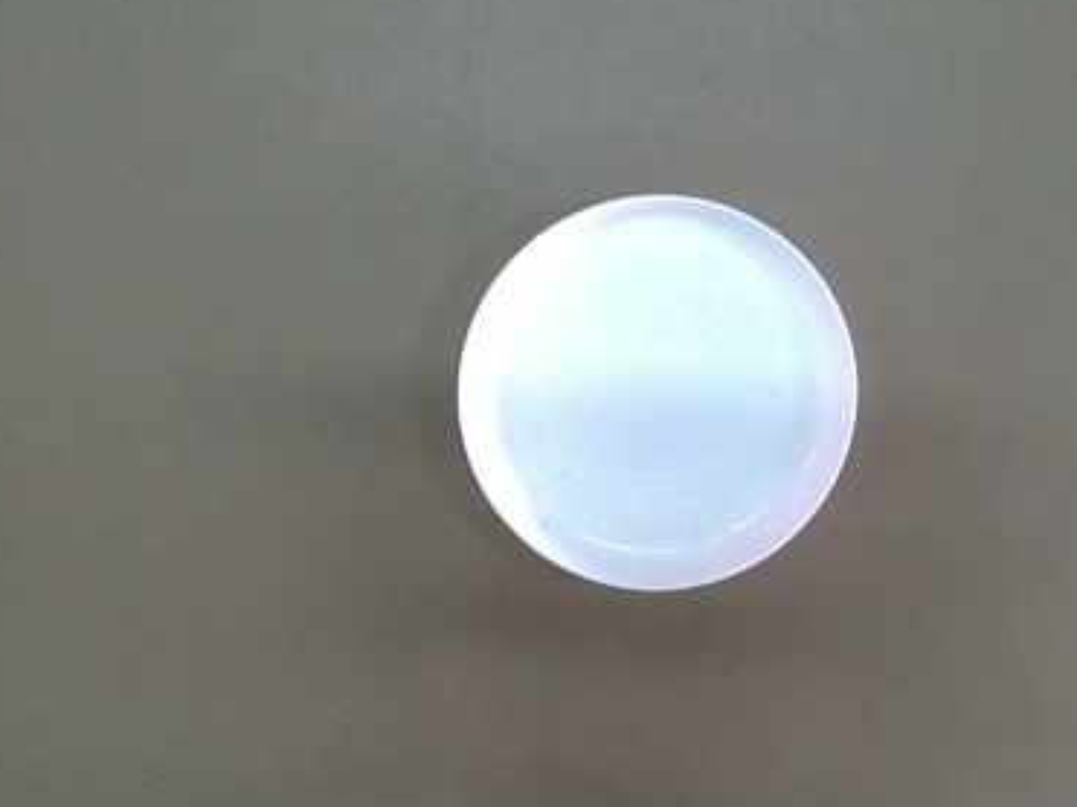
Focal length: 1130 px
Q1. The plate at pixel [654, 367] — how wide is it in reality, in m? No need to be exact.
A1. 0.18

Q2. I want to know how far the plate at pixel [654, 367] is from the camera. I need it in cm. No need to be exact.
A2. 53

